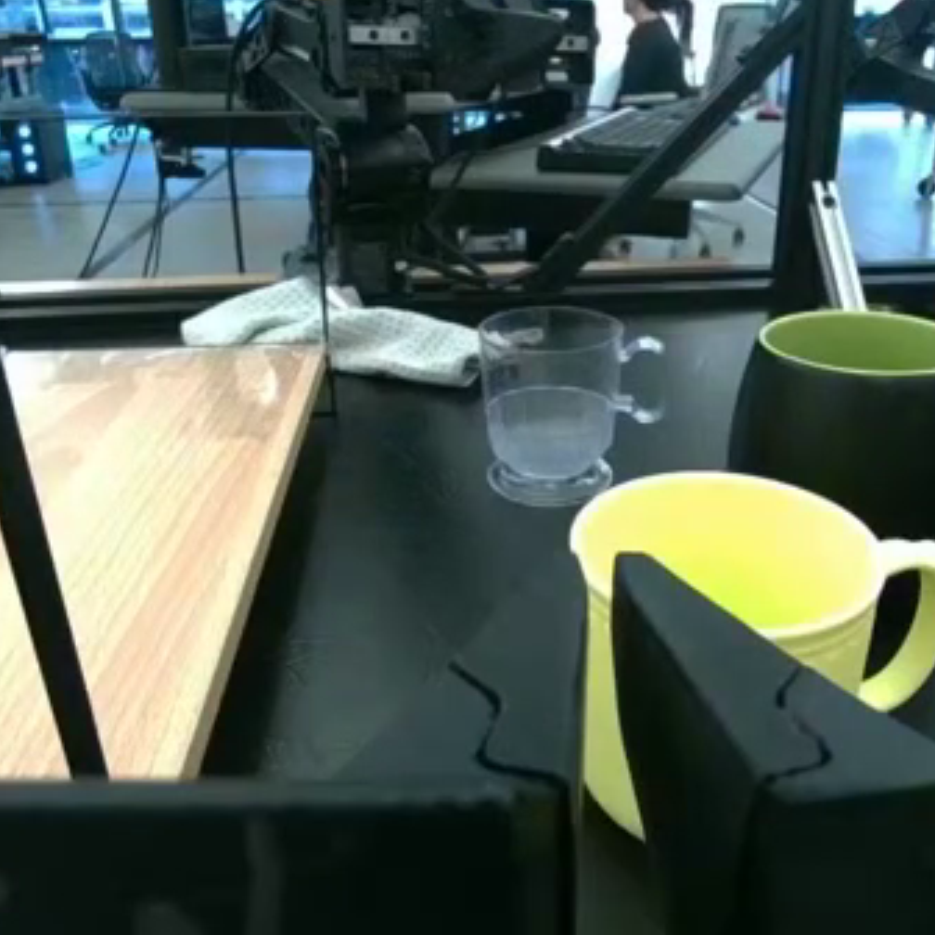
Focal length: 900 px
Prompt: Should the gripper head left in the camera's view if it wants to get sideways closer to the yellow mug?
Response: no

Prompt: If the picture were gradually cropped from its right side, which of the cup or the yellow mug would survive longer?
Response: the cup

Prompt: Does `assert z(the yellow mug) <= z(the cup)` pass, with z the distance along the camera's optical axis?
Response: yes

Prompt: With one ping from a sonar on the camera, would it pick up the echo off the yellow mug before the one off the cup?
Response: yes

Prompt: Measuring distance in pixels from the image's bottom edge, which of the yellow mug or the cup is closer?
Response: the yellow mug

